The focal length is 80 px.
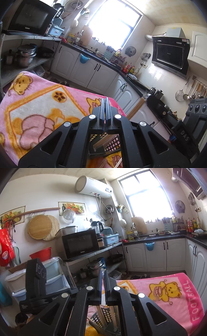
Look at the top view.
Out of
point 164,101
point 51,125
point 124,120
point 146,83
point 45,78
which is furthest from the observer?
point 146,83

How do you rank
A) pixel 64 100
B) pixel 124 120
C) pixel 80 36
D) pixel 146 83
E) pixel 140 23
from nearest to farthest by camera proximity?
pixel 124 120 < pixel 64 100 < pixel 80 36 < pixel 146 83 < pixel 140 23

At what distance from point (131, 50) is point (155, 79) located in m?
1.036

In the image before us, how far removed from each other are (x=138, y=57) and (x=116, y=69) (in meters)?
0.992

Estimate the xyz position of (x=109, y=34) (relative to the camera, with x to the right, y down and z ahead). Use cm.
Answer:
(16.8, -124.5, 180.3)

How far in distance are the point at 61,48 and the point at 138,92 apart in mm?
1412

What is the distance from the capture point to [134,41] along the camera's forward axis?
72.74 inches

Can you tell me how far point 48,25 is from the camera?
42.2cm

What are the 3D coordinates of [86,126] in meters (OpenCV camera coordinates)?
(-0.015, 0.039, 0.063)

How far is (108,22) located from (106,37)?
1.514 feet

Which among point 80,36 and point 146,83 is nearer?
point 80,36

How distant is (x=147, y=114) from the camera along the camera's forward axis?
65.3 centimetres

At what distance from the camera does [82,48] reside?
4.967 feet

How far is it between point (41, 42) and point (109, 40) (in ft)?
5.210

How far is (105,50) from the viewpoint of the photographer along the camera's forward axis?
6.131ft

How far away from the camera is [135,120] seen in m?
0.749

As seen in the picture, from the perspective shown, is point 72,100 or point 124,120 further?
point 72,100

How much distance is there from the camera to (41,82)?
38.5 centimetres

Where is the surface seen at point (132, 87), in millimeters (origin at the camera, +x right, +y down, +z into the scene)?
(389, 70, 1003)

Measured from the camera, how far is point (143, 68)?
1.740m

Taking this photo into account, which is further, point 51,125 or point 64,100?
point 64,100

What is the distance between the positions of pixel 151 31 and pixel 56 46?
2.574 meters

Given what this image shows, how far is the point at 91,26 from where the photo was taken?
1.646m
